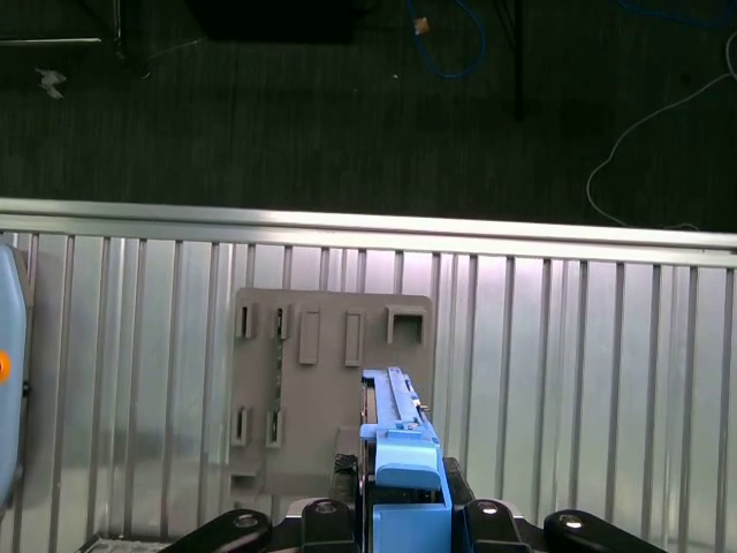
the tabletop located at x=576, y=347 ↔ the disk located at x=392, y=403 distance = 39 centimetres.
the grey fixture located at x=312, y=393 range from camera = 48 centimetres.
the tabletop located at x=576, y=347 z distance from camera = 49 centimetres.
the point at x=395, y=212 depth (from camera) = 130 centimetres.
